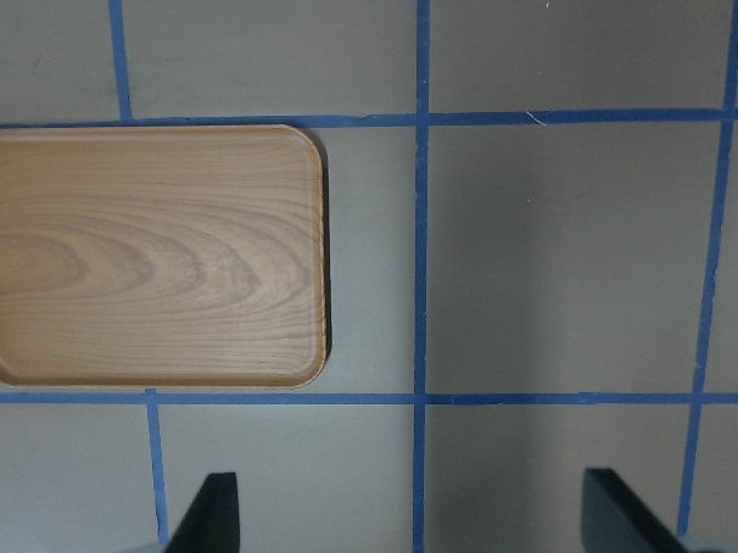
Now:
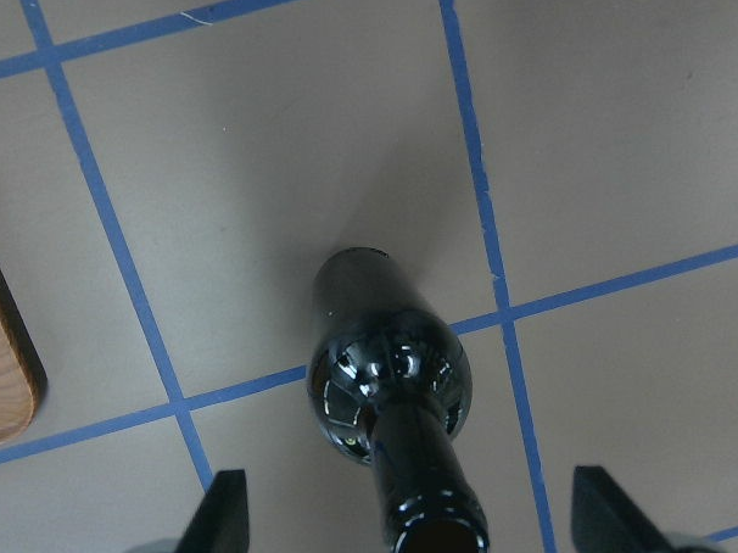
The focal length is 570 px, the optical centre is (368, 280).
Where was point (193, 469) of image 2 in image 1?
[410, 452]
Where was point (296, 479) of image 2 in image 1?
[486, 484]
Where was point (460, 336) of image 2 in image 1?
[654, 405]
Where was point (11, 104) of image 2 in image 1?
[383, 146]
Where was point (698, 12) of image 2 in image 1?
out of view
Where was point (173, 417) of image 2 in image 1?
[412, 405]
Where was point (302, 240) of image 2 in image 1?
[557, 297]
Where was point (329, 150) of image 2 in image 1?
[600, 235]
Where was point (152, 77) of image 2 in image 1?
[490, 152]
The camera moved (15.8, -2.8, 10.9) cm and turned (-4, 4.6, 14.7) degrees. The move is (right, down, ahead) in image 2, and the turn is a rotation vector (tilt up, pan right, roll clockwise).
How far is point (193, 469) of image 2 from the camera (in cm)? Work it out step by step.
In image 1: (410, 452)
Lens distortion: small
With the camera's turn undone = (410, 452) rotated by (4, -4.6, -14.7) degrees = (401, 399)
Disparity in x = 401 - 193 = 208 px
Pixels from centre = 401 - 368 = 33 px
Depth = (focal length · move right - pixels from centre · move ahead) / disparity = (570 · 15.8 - 33 · 10.9) / 208 = (9006 - 359.7) / 208 = 8646.3 / 208 = 41.6 cm
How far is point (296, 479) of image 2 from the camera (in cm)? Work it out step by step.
In image 1: (486, 484)
Lens distortion: small
With the camera's turn undone = (486, 484) rotated by (4, -4.6, -14.7) degrees = (478, 408)
Disparity in x = 478 - 296 = 182 px
Pixels from centre = 478 - 368 = 110 px
Depth = (focal length · move right - pixels from centre · move ahead) / disparity = (570 · 15.8 - 110 · 10.9) / 182 = (9006 - 1199) / 182 = 7807 / 182 = 42.9 cm
